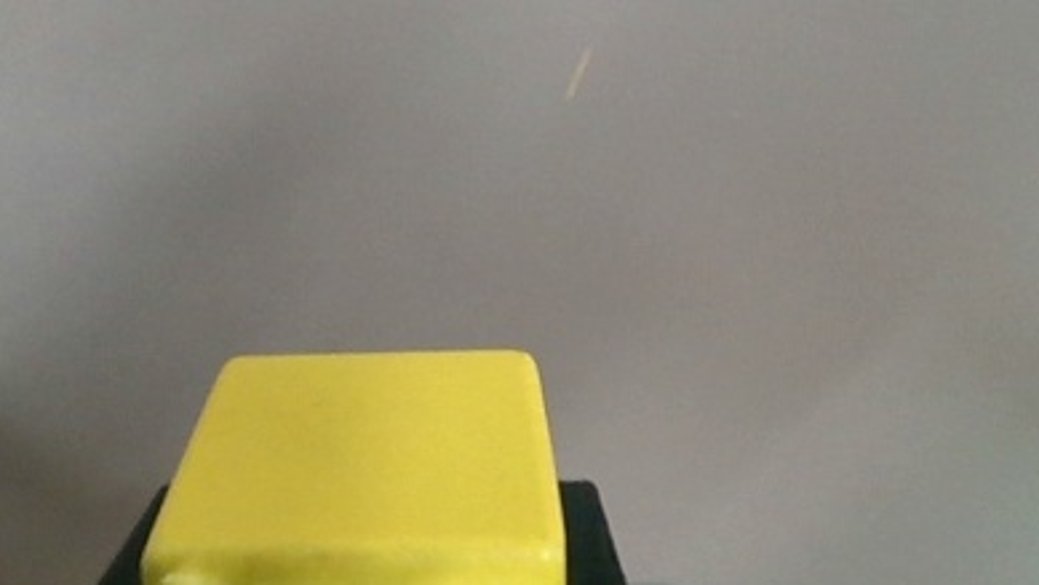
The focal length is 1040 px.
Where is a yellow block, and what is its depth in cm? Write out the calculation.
Location: (351, 564)
Edge pixels: (142, 571), (562, 571)
Apparent span = 562 − 142 = 420 px
Physical span ≈ 5.0 cm
Depth = focal length × physical span ÷ apparent span = 1040 × 5.0 ÷ 420 = 12.4 cm
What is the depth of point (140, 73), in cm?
47.2
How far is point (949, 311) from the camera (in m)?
0.553
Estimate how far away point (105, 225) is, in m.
0.492
